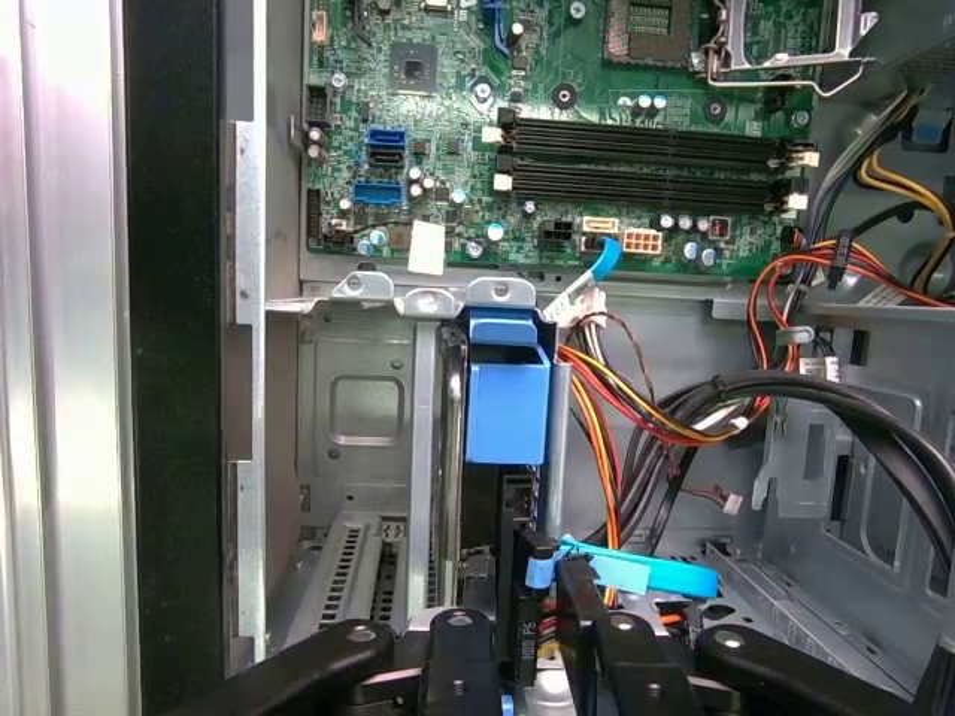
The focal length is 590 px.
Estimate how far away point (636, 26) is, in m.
0.286
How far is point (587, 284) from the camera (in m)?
0.248
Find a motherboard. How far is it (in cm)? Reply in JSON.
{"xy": [488, 133], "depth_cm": 27.2}
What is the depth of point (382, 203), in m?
0.283
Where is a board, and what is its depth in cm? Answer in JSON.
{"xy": [449, 45], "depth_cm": 28.1}
